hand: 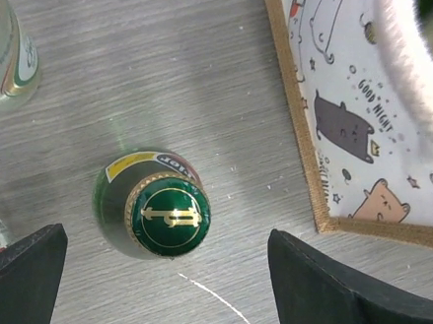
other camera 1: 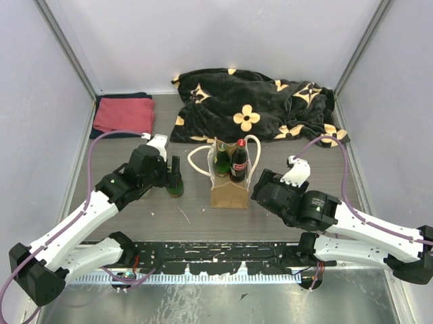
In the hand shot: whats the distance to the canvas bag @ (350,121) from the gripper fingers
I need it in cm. Approximately 16.6 cm
